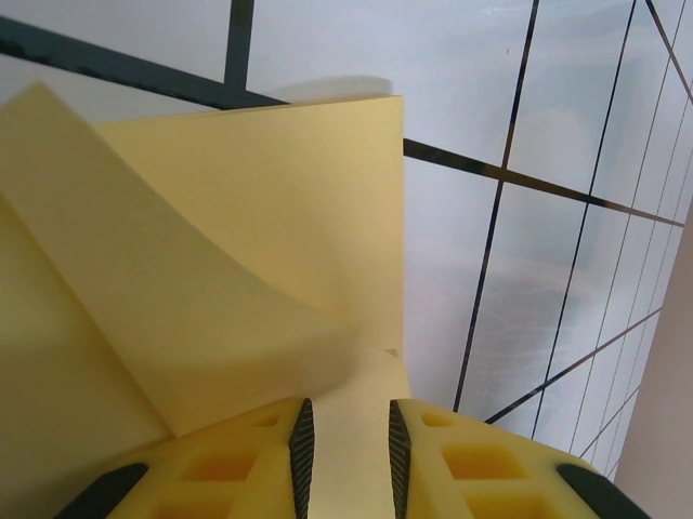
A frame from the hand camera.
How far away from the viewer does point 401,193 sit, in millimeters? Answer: 104
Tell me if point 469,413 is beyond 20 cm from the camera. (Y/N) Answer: N
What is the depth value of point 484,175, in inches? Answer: 5.2
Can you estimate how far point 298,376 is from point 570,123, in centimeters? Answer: 15.3
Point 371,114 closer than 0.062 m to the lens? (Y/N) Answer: N
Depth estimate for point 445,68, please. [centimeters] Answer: 10.6
